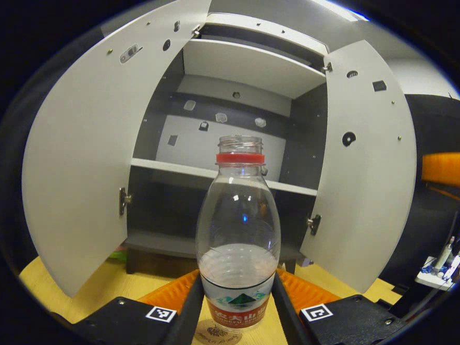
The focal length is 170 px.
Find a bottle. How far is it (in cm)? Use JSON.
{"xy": [237, 236], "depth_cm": 8.9}
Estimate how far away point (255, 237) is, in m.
0.089
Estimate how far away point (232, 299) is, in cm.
9.0
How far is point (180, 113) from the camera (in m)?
0.532
